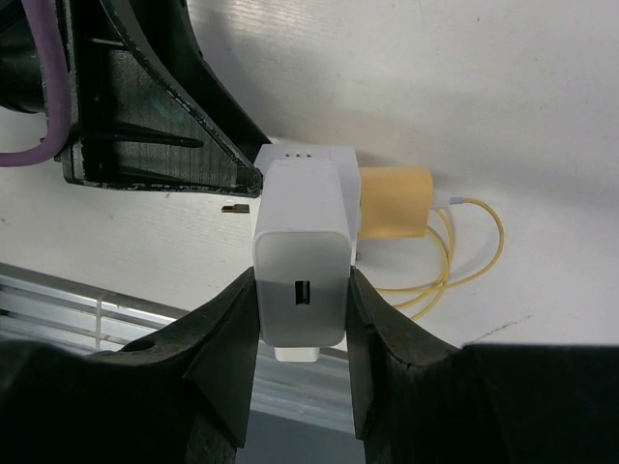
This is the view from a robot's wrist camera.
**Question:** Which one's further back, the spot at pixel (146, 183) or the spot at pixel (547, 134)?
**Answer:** The spot at pixel (547, 134)

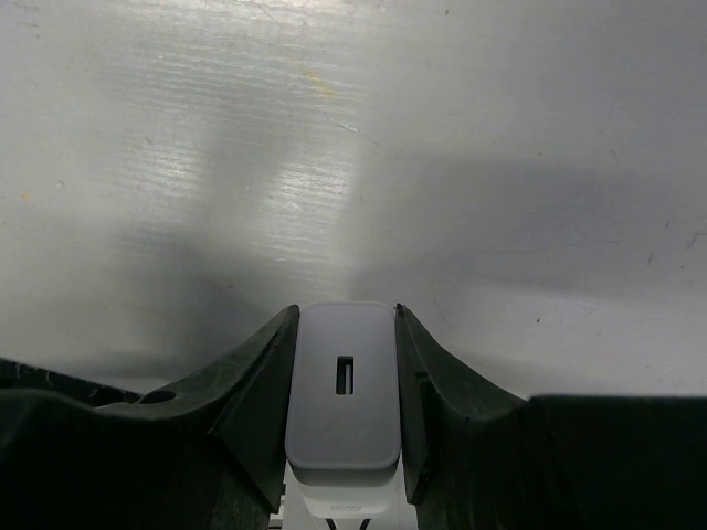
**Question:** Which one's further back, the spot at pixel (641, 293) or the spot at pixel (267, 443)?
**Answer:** The spot at pixel (641, 293)

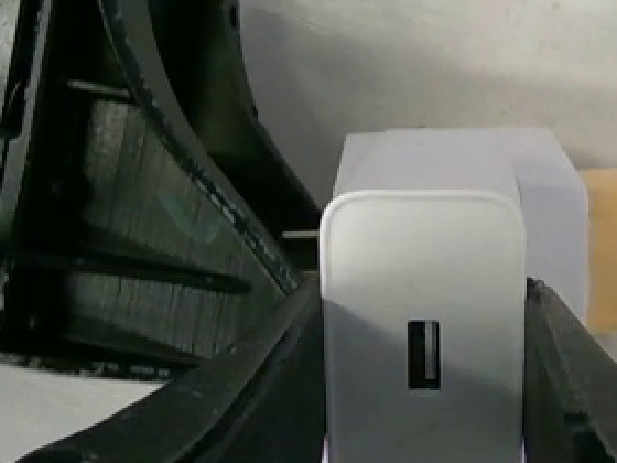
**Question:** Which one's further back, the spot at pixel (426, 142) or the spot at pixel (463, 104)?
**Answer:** The spot at pixel (463, 104)

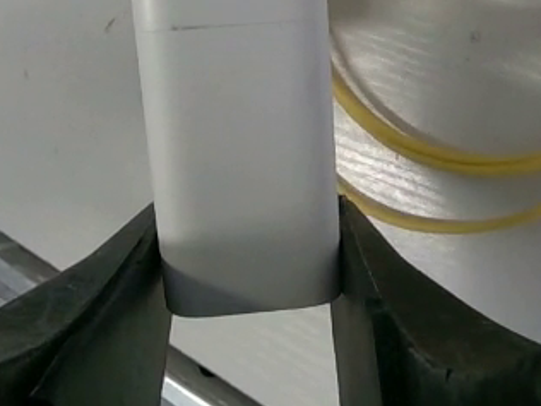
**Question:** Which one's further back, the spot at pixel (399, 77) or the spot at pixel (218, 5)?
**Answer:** The spot at pixel (399, 77)

